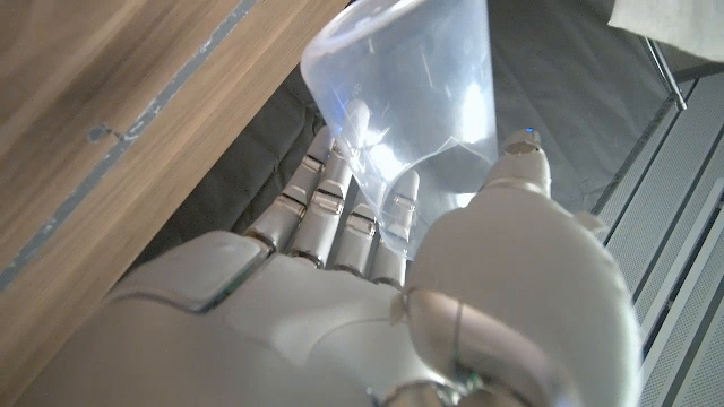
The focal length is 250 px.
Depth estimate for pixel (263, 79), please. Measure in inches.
14.0 inches from the camera.
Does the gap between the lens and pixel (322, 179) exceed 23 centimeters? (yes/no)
No
